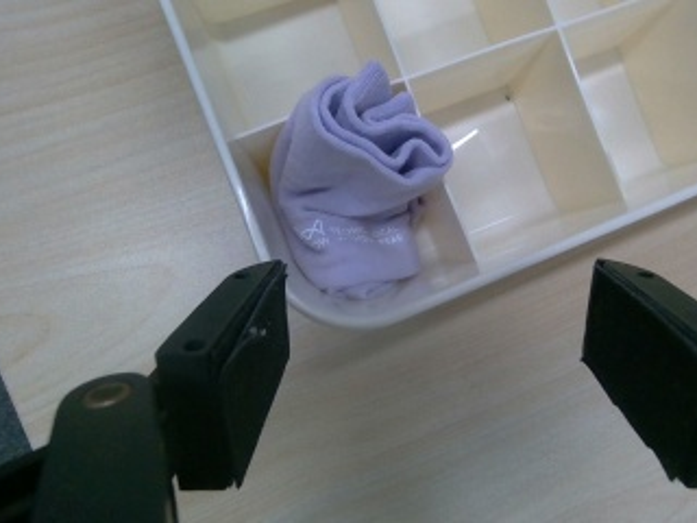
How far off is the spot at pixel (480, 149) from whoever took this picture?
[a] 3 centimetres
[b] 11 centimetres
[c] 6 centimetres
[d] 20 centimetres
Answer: [d]
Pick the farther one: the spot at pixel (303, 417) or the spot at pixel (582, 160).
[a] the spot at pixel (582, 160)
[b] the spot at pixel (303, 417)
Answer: [b]
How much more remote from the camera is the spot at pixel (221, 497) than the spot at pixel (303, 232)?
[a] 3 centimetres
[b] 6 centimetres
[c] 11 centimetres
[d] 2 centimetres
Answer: [a]
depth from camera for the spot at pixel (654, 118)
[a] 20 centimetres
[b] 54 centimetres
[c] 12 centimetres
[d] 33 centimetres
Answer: [a]
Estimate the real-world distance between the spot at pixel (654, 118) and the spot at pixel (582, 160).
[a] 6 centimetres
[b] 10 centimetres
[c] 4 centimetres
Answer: [a]
